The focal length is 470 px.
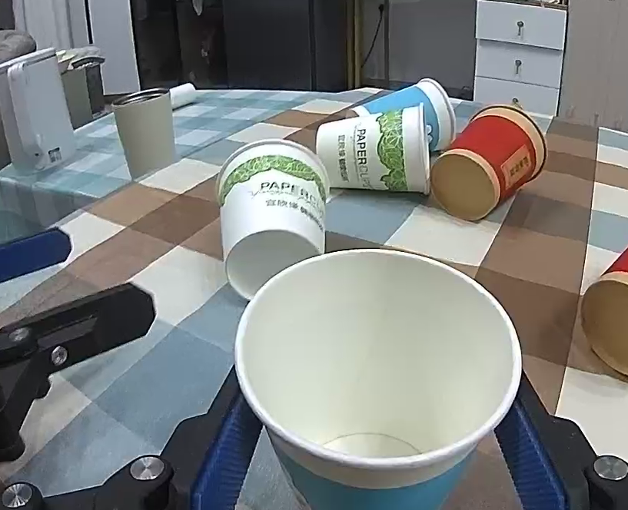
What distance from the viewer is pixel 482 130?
33.0cm

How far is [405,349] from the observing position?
144 millimetres

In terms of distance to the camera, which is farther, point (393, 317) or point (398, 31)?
point (398, 31)

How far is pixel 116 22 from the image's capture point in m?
2.37

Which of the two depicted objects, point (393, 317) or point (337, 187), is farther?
point (337, 187)

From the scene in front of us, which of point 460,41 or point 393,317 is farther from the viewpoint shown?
point 460,41

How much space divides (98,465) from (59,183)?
65.0 cm

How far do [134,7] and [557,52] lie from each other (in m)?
2.19

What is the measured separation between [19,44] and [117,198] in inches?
67.46

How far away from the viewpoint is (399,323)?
5.60 inches

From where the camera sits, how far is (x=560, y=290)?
0.832ft

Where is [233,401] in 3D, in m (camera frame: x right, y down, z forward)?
(-0.019, 0.033, 0.104)

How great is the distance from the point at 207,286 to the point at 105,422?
110 millimetres

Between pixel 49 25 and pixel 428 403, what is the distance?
3267mm

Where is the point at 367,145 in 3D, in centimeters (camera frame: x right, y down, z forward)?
(3.9, -8.2, 34.4)

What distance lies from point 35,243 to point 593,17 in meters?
1.79

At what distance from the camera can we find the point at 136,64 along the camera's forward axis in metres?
2.47

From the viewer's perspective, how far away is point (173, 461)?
0.08 metres

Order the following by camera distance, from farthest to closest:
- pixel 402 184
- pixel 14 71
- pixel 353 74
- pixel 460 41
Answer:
pixel 353 74, pixel 460 41, pixel 14 71, pixel 402 184

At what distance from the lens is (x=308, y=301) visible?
0.446ft

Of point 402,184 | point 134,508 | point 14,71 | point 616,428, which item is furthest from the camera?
point 14,71

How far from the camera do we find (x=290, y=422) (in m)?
0.14

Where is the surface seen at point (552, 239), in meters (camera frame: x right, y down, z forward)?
(0.167, -0.011, 0.302)
